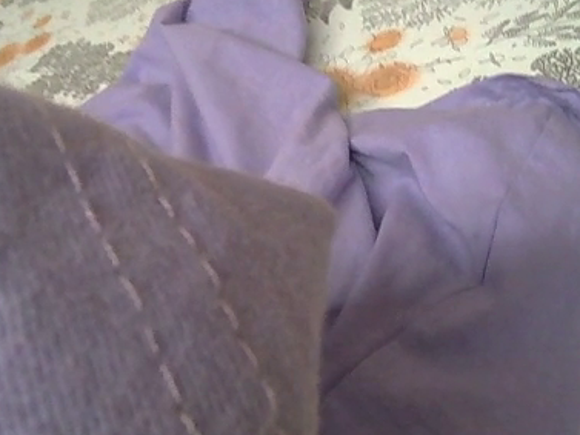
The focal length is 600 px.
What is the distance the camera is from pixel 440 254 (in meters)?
0.26

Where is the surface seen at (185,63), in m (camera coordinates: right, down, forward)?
(-0.067, -0.098, 0.383)

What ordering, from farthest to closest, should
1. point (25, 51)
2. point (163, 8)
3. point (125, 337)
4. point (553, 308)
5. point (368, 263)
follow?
1. point (25, 51)
2. point (163, 8)
3. point (368, 263)
4. point (553, 308)
5. point (125, 337)

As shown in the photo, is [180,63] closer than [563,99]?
No

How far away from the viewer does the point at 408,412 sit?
0.22m

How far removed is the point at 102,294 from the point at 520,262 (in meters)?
0.22

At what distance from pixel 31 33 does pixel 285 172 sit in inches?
16.20

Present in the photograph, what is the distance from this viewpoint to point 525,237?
0.822 ft

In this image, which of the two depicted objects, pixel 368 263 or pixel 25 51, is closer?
pixel 368 263

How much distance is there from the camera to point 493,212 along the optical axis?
0.851 ft

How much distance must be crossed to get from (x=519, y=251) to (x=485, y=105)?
8.2 centimetres

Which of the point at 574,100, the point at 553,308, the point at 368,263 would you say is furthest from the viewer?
the point at 574,100

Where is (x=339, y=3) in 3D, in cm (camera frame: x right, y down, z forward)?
(3.4, -15.3, 44.3)

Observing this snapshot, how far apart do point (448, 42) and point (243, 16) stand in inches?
5.50

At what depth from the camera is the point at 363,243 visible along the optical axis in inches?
11.31

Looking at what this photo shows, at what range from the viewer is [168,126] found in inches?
15.38

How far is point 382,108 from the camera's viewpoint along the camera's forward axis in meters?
0.36

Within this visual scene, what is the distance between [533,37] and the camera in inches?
14.14

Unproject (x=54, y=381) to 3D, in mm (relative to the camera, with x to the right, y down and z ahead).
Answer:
(-20, 14, 49)

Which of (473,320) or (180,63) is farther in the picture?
(180,63)

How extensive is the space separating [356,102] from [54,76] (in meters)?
0.29

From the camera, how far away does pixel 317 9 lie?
0.45 meters

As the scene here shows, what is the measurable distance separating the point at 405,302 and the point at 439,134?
83mm
